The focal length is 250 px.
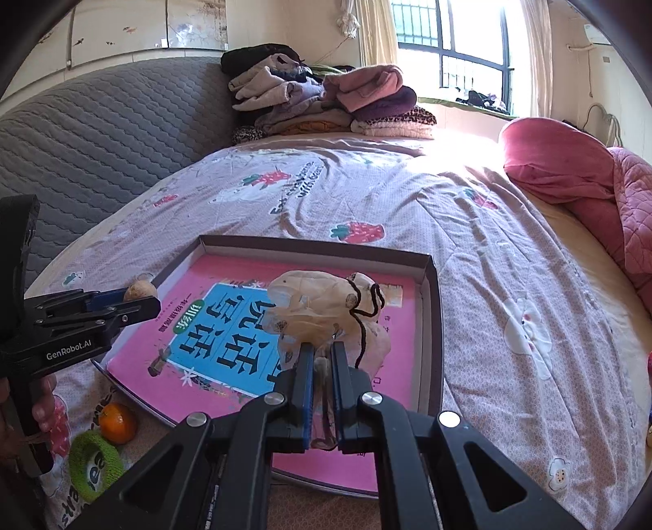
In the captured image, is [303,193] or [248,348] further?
[303,193]

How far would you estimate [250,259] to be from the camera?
310mm

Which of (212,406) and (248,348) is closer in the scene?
(212,406)

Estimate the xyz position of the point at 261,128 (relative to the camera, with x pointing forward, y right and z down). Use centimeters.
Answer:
(106.2, -31.3, -79.6)

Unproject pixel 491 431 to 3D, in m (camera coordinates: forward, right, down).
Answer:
(0.129, 0.123, 0.108)

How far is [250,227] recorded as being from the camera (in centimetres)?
37.2

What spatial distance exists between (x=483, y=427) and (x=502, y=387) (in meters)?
0.042

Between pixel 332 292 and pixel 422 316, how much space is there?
0.127 m

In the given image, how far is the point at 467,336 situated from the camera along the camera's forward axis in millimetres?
203

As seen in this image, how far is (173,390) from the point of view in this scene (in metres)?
0.177

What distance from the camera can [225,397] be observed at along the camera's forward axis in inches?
6.84

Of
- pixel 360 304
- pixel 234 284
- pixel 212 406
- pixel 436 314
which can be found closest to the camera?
pixel 360 304

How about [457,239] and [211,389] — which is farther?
[457,239]

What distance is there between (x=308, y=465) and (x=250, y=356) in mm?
105

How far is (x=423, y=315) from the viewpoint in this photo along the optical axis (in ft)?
0.719

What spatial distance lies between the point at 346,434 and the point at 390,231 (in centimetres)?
31.1

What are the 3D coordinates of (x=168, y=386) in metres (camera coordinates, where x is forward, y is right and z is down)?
(0.179, -0.139, 0.091)

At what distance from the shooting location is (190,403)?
0.169 metres

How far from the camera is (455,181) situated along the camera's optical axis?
1.469 feet

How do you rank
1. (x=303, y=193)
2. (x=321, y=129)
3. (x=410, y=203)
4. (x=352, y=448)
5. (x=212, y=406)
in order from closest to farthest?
(x=352, y=448) < (x=212, y=406) < (x=410, y=203) < (x=303, y=193) < (x=321, y=129)

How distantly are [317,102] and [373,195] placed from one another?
919mm

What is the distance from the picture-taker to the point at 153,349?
0.211 meters

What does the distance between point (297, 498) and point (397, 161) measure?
2.148ft
